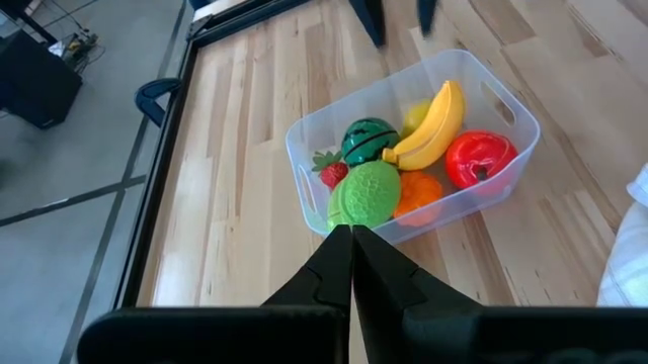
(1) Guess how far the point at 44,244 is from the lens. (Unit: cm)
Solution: Roughly 214.9 cm.
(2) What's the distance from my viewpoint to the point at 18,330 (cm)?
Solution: Roughly 183.0 cm.
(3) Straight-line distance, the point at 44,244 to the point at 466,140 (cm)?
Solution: Roughly 276.1 cm.
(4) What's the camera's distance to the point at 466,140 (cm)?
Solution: Roughly 29.2 cm.
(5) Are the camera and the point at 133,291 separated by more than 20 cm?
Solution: Yes.
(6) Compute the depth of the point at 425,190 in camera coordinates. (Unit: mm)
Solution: Roughly 298 mm.
